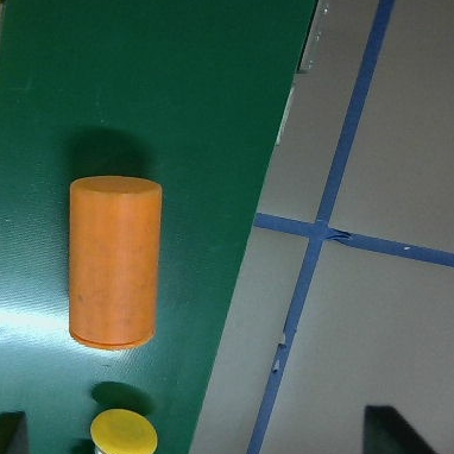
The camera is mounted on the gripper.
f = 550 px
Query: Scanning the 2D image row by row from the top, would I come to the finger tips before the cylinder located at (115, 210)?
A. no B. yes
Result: A
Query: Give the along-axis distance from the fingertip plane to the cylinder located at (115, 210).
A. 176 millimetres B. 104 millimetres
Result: B
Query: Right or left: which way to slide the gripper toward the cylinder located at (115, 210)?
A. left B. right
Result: A
